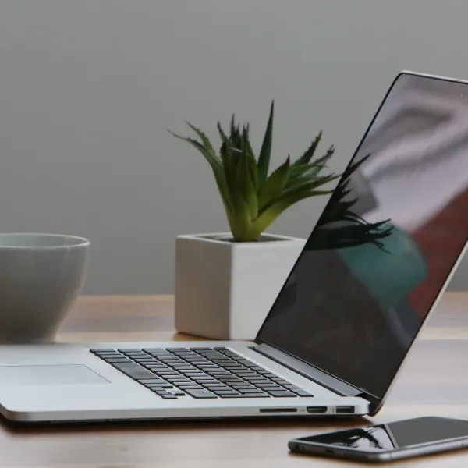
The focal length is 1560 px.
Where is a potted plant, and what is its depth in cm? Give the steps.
Pixel: (243, 252)
Edge pixels: (208, 336), (271, 104)
Size in the image = √((271 − 208)² + (336 − 104)²) = 240 px
True size ≈ 19.2 cm
Distance = focal length × true size / size in the image = 1560 × 19.2 / 240 = 124.8 cm
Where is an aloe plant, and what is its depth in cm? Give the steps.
Pixel: (255, 179)
Edge pixels: (171, 132), (330, 193)
Size in the image = √((330 − 171)² + (193 − 132)²) = 170 px
True size ≈ 13.8 cm
Distance = focal length × true size / size in the image = 1560 × 13.8 / 170 = 126.6 cm
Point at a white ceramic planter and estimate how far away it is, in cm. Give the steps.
Pixel: (229, 282)
Edge pixels: (176, 313), (304, 240)
Size in the image = √((304 − 176)² + (313 − 240)²) = 147 px
True size ≈ 11.7 cm
Distance = focal length × true size / size in the image = 1560 × 11.7 / 147 = 124.2 cm
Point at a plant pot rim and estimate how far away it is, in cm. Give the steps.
Pixel: (221, 235)
Edge pixels: (177, 237), (303, 240)
Size in the image = √((303 − 177)² + (240 − 237)²) = 126 px
True size ≈ 10.4 cm
Distance = focal length × true size / size in the image = 1560 × 10.4 / 126 = 128.8 cm
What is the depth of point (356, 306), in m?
1.081
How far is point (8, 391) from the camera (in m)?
0.986
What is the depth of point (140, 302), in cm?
140.7
